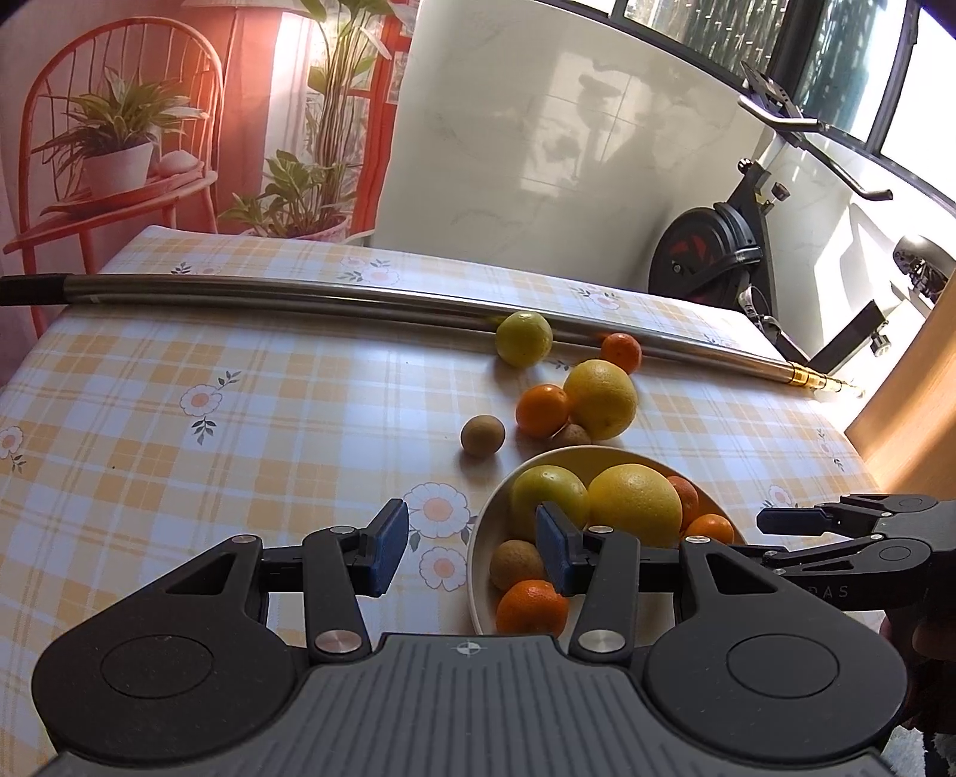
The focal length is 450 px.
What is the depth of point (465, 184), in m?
1.330
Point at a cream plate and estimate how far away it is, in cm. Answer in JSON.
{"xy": [585, 459], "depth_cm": 28.5}
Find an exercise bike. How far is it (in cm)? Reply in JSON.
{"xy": [711, 257], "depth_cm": 116.2}
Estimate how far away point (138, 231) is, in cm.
63.6
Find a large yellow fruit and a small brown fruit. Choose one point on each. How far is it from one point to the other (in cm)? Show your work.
Large yellow fruit: pixel (602, 395), depth ≈ 30.5 cm
Small brown fruit: pixel (483, 435), depth ≈ 28.6 cm
Offset in the image plane ≈ 8.9 cm
Depth offset = 30.5 − 28.6 = 1.9 cm
Total distance = √(offset in the image plane² + depth offset²) = √(8.9² + 1.9²) = 9.1 cm
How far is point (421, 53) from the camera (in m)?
1.002
